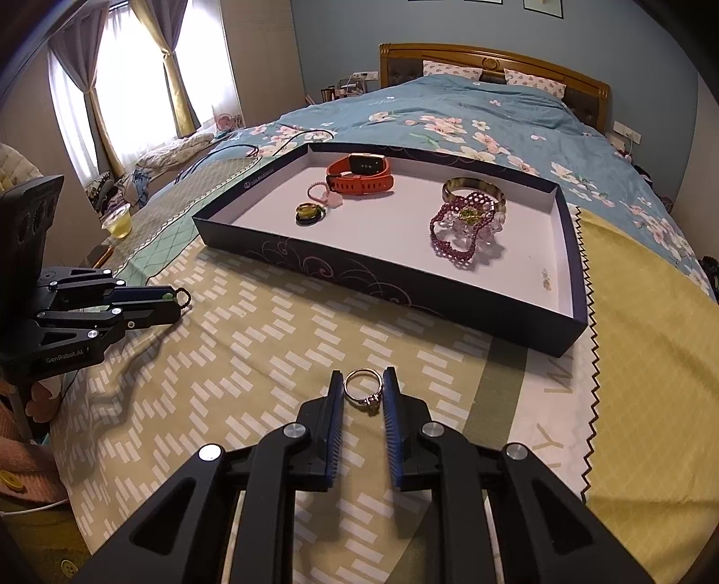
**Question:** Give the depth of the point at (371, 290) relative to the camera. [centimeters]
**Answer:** Close to 16.3 cm.

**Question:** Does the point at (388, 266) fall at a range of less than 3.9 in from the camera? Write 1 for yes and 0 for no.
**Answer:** 0

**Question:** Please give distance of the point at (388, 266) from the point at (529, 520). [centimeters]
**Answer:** Roughly 12.5 cm in a straight line.

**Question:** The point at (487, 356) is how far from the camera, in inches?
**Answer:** 5.3 in.

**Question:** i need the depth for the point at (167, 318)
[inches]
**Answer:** It's 6.3 in away.

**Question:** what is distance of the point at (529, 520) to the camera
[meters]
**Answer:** It's about 0.041 m away.

